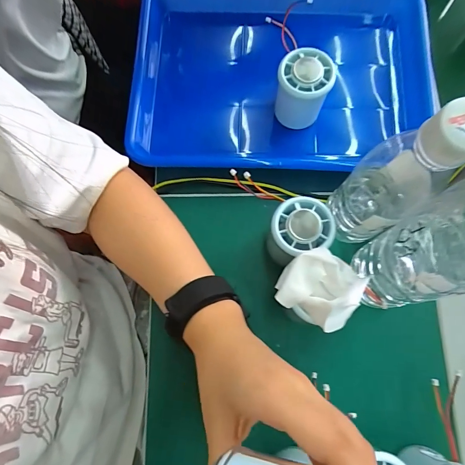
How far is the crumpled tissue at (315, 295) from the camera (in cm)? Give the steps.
Opposite edges: (287, 265), (353, 312)
Actual size ≈ 6.6 cm
Apparent size = √((353 - 287)² + (312 - 265)²) = 81 px
Focal length ≈ 310 px
Depth = focal length · actual size / apparent size = 310 · 6.6 / 81 = 25.3 cm
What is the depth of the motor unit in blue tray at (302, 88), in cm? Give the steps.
Opposite edges: (303, 47), (303, 129)
Actual size ≈ 8.6 cm
Apparent size = 129 - 47 = 82 px
Depth = focal length · actual size / apparent size = 310 · 8.6 / 82 = 32.5 cm
